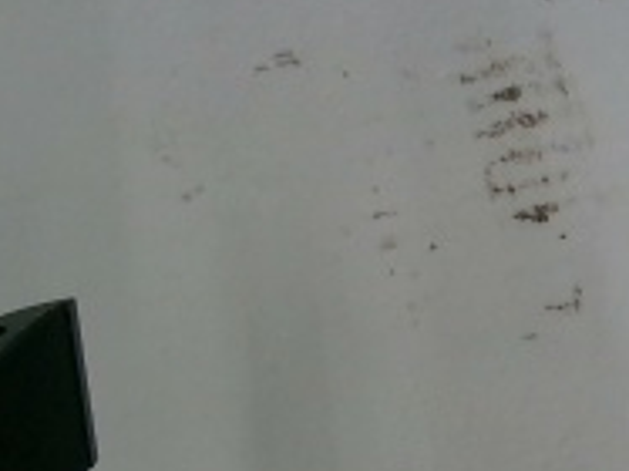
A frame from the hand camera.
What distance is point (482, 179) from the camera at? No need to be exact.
26 centimeters.
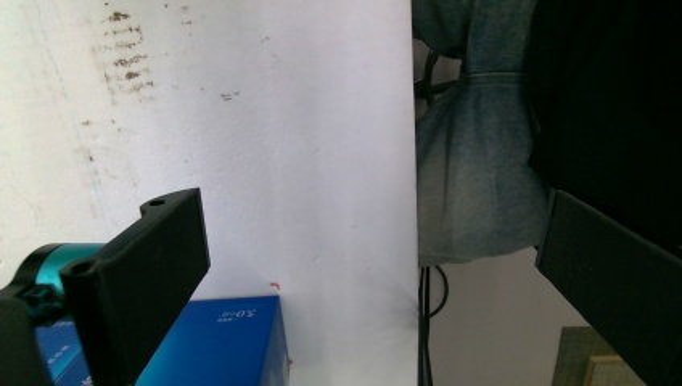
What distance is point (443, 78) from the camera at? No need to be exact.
81 centimeters.
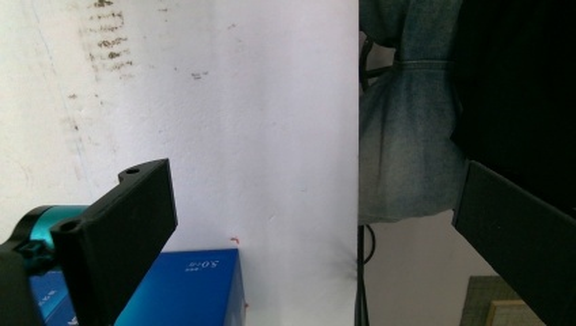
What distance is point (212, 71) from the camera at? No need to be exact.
29 centimeters.
